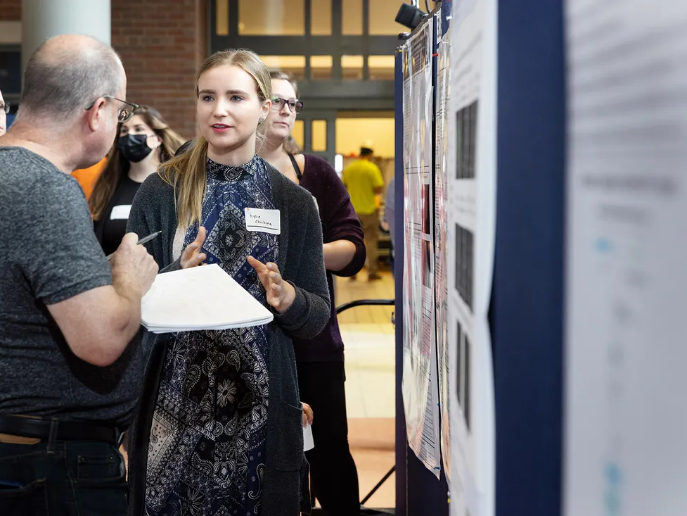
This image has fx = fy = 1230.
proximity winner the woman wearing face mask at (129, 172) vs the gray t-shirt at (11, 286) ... The gray t-shirt.
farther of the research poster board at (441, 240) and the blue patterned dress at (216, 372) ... The blue patterned dress.
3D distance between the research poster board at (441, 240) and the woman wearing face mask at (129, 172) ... 2.0 meters.
